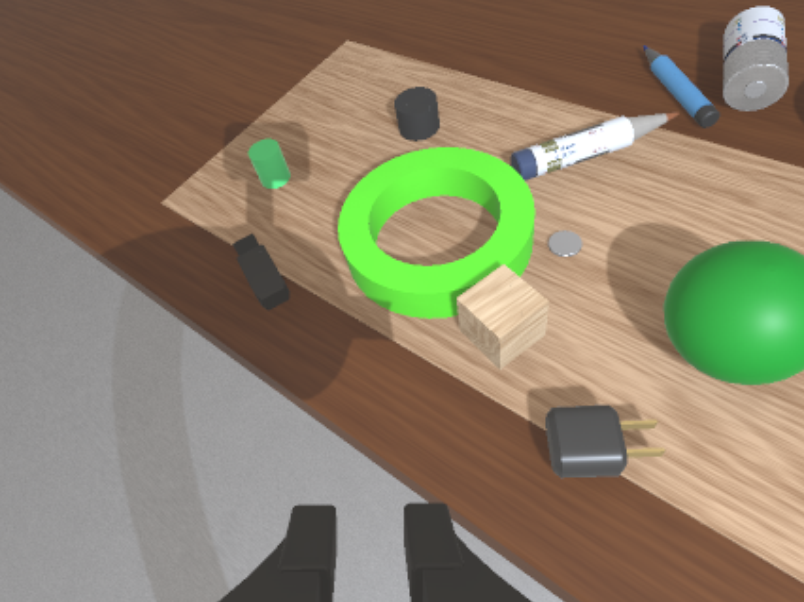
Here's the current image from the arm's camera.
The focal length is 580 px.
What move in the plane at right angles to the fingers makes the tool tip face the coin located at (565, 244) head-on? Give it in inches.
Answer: 4.5 right; 1.9 up
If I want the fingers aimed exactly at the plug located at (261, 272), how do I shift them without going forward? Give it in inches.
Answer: 2.5 left; 1.2 up
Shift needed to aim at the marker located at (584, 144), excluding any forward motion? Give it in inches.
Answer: 5.2 right; 4.2 up
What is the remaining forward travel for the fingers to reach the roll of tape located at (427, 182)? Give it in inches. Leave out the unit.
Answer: 9.9
